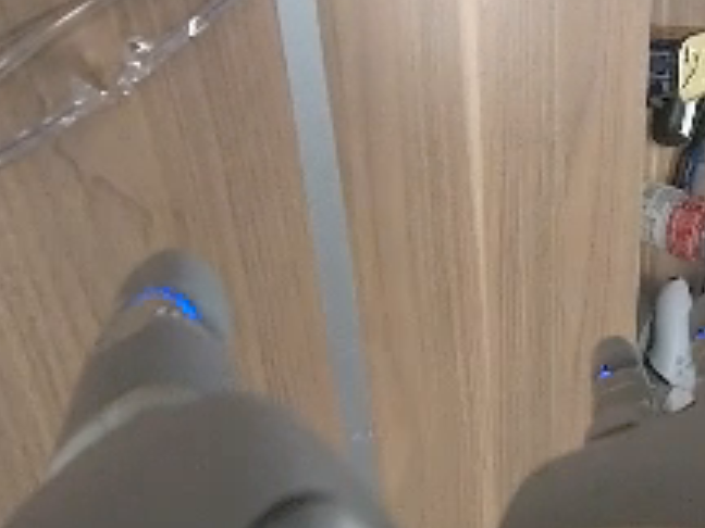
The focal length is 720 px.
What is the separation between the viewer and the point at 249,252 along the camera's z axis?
0.355m

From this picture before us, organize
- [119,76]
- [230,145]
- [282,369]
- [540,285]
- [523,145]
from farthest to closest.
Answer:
[540,285] → [523,145] → [282,369] → [230,145] → [119,76]

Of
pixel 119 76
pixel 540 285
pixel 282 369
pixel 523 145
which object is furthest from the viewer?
pixel 540 285

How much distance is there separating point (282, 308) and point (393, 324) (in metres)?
0.071

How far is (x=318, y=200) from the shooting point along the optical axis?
365 mm

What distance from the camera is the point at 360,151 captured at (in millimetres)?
370

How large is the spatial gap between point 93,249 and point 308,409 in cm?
13.4

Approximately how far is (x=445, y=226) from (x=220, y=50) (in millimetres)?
157

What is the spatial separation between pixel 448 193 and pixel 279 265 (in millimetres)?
104

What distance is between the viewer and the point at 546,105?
43.7 cm

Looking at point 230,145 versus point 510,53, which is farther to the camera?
point 510,53

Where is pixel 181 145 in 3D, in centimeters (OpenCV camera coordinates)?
(-6.4, -4.5, 32.3)

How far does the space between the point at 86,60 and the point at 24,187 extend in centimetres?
4.6

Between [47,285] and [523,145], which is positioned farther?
[523,145]

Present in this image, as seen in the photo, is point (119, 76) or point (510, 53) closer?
point (119, 76)

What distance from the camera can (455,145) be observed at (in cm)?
40.4

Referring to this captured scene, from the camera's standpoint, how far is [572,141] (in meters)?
0.460

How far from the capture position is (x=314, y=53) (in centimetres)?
34.1

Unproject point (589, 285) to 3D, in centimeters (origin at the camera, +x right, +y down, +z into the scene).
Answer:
(17.4, 1.6, 51.5)

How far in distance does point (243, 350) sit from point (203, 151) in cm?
9.0

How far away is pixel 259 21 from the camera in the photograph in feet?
1.057

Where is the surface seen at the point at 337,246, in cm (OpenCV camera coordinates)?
(-0.4, -0.9, 38.1)

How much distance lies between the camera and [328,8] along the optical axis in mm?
338
